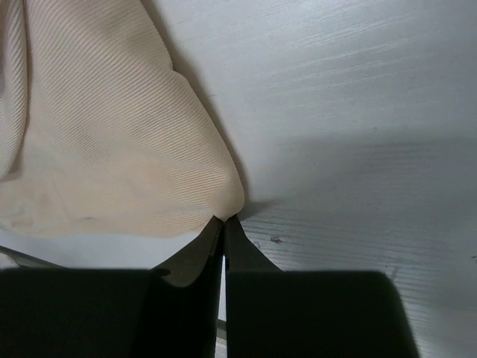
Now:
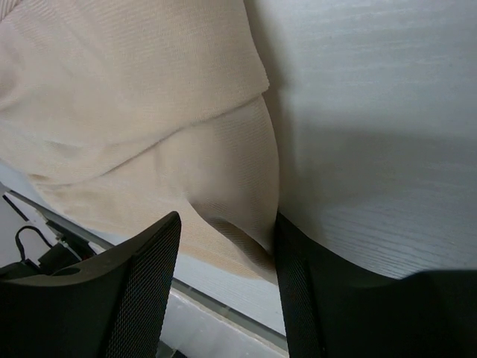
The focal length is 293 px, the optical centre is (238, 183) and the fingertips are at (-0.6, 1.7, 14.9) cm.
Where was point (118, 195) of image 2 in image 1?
[44, 179]
